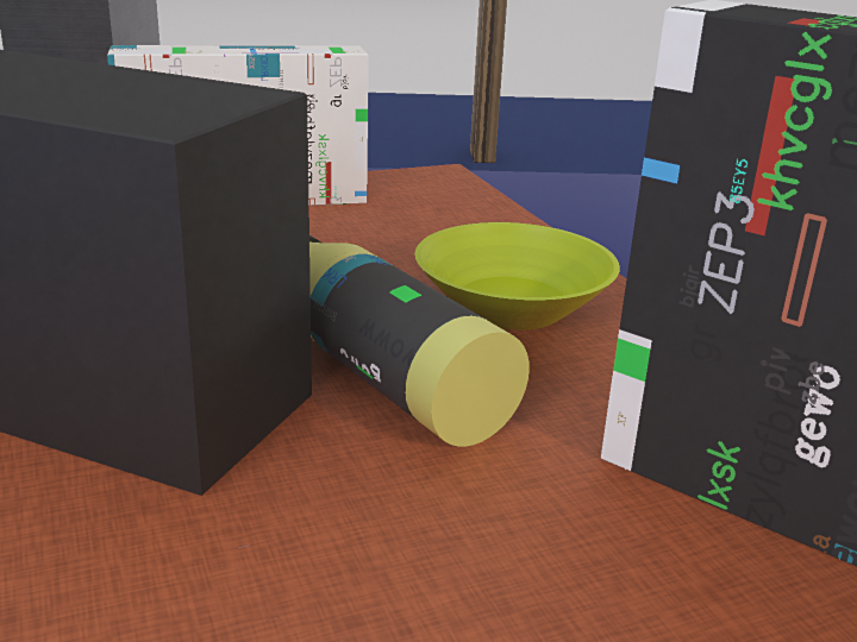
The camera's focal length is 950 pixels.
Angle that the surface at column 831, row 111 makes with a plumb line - 0°
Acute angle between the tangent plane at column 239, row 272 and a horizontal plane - 90°
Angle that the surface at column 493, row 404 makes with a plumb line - 0°
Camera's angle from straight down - 64°
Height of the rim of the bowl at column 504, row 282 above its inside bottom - 20 mm
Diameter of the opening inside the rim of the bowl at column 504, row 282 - 87 mm
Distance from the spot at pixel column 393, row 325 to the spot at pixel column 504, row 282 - 131 mm
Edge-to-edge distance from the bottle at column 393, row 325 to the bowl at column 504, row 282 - 18 mm
